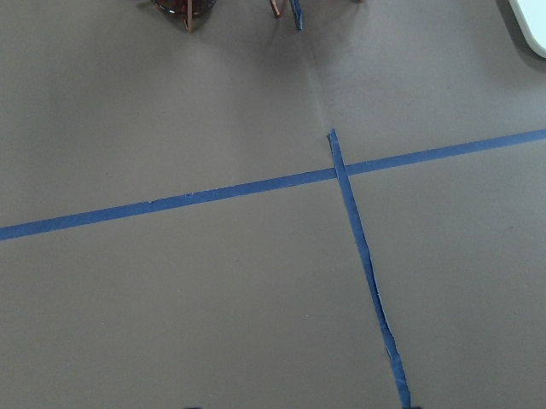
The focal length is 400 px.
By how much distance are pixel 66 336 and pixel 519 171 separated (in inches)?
16.59

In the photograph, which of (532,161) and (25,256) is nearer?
(25,256)

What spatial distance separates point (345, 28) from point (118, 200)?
0.890ft

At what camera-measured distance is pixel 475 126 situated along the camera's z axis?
387 mm

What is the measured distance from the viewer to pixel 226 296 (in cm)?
31.5

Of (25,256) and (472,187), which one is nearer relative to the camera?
(25,256)

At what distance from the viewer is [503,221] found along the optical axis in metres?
0.366

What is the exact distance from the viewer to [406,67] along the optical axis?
39.3 centimetres

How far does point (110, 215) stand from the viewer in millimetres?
317

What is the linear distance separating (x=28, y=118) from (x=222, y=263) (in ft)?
0.655

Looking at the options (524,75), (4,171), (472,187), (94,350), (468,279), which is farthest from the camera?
(524,75)

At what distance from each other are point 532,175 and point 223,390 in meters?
0.345

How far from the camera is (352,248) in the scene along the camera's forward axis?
0.340 metres

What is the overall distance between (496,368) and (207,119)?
32.5 centimetres

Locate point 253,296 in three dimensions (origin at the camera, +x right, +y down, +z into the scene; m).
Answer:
(-0.016, 0.072, 0.318)

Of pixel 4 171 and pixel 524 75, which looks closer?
pixel 4 171

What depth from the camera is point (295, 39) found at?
15.04 inches

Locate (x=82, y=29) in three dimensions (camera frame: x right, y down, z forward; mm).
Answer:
(-170, -158, 351)

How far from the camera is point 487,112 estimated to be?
394mm

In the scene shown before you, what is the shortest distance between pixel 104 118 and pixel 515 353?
403mm

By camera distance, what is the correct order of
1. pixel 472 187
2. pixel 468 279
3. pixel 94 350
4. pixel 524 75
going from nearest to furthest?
pixel 94 350 → pixel 468 279 → pixel 472 187 → pixel 524 75

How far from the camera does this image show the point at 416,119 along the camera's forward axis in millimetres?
380

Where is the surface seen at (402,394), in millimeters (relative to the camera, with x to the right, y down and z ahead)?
(103, 150, 316)
